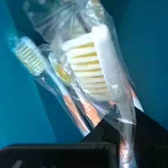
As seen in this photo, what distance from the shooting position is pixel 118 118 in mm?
80

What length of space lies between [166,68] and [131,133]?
3.87 inches

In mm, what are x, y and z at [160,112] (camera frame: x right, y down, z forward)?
(101, 38, 186)

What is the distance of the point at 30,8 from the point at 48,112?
10.7 cm

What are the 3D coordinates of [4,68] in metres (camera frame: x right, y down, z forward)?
(-0.056, -0.011, 0.118)

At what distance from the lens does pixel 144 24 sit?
12.0 cm

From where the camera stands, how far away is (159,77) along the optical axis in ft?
0.499

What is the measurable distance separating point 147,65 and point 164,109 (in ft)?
0.253

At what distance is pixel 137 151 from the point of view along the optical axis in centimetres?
7.5

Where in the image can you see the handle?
(124, 122)

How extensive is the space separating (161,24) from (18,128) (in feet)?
0.490

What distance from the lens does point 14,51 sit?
12.2cm

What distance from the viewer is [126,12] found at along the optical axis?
0.382 feet

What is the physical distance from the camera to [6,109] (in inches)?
4.84

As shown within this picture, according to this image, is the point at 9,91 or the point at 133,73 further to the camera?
the point at 133,73

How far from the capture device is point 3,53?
0.382 ft

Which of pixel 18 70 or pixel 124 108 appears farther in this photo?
pixel 18 70
